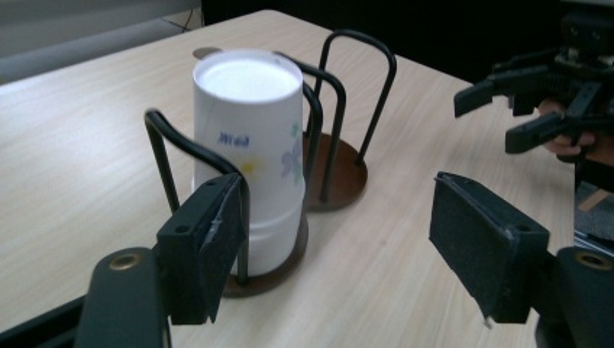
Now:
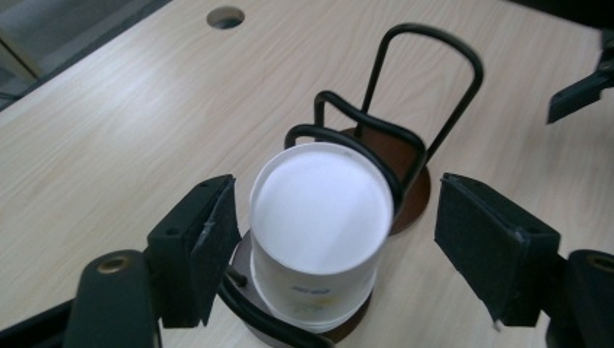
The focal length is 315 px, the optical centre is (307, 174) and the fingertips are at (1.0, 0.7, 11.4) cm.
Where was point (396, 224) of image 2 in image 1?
[325, 198]
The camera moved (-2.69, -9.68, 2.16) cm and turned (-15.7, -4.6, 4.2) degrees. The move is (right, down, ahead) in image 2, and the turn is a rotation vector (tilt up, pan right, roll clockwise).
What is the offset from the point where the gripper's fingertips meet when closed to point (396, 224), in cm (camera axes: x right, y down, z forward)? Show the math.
In image 1: (325, 198)
Lens distortion: small
Without the rotation = (325, 198) rotated by (15.7, 4.6, -4.2) degrees = (350, 108)
Parallax in y = 108 - 224 = -116 px
Pixels from centre = 108 - 174 = -66 px
Depth = (focal length * move down - pixels from centre * move ahead) / parallax = (315 * (-9.68) - (-66) * 2.16) / (-116) = (-3049.2 - (-142.56)) / (-116) = -2906.64 / (-116) = 25.1 cm
Right of the camera = (x - centre x) * depth / focal length = (396 - 307) * 25.1 / 315 = 7.1 cm
Down from the camera = (y - centre y) * depth / focal length = (224 - 174) * 25.1 / 315 = 4.0 cm
From the fingertips = (right, down, depth) - fingertips = (7.1, 4.0, 25.1) - (1.0, 0.7, 11.4) = (6.1, 3.3, 13.7) cm
Would the fingertips close on that exact spot? no
